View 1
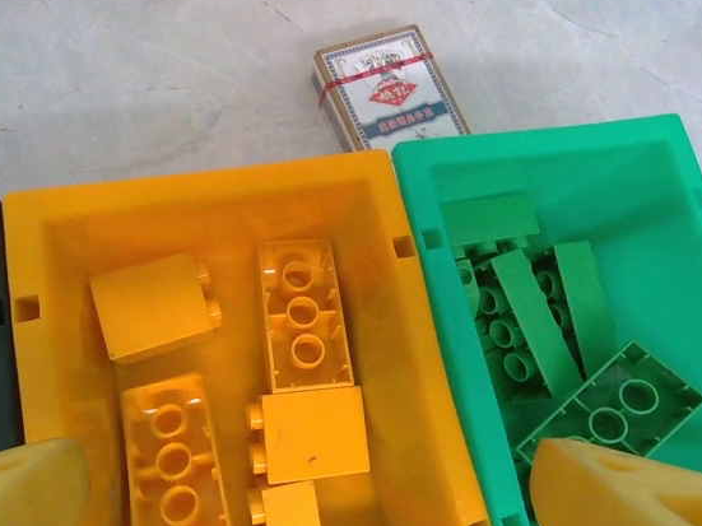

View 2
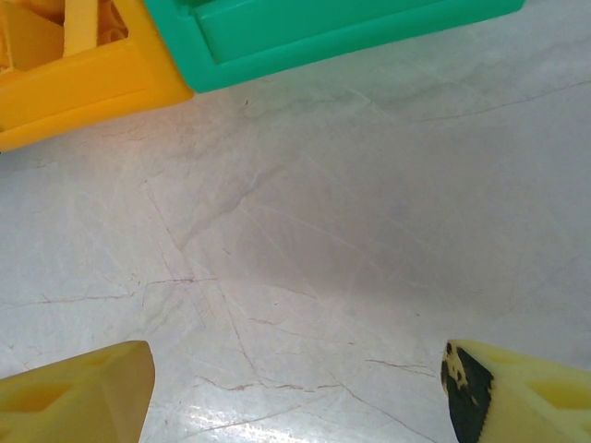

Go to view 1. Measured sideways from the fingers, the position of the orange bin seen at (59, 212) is 72 millimetres left.
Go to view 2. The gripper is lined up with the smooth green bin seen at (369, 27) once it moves 25 millimetres right and 78 millimetres up.
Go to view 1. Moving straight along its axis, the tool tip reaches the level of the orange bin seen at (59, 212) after 70 millimetres.
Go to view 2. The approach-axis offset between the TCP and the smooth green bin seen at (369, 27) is 70 millimetres.
